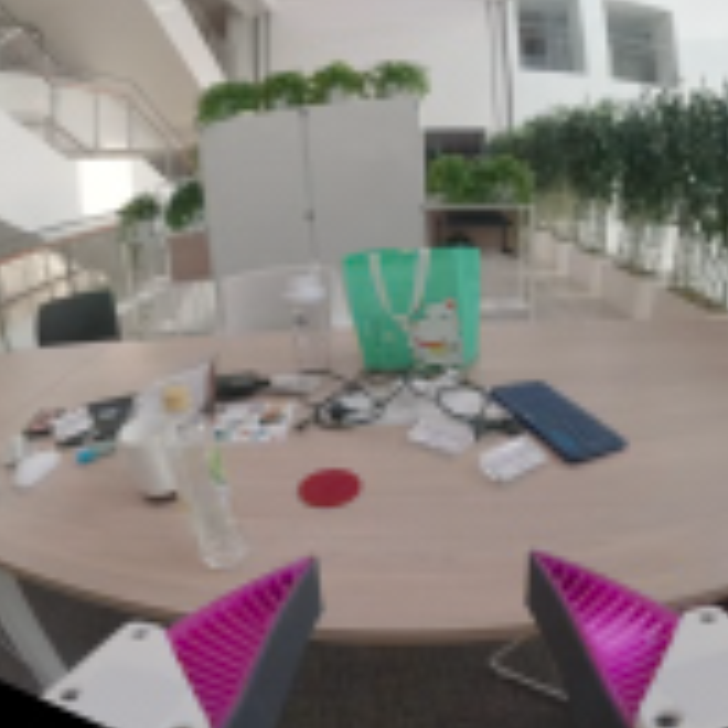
The picture puts the spot at (504,587) at a depth of 45.5 cm.
A straight line from the table at (410,537) to the spot at (504,587) would be 13.5 cm long.
Between the spot at (471,614) and the table at (410,537), the one that lies farther from the camera is the table at (410,537).
The z-distance from the camera to the spot at (416,212) is 318.9 cm.
The spot at (113,311) is at a depth of 188.0 cm.
In the comparison between the spot at (576,554) and the spot at (135,151), the closer to the camera is the spot at (576,554).
The spot at (587,510) sits 55.0 cm from the camera.
Measured in 3D, the distance from the spot at (587,510) to the spot at (471,614) is 22.6 cm.
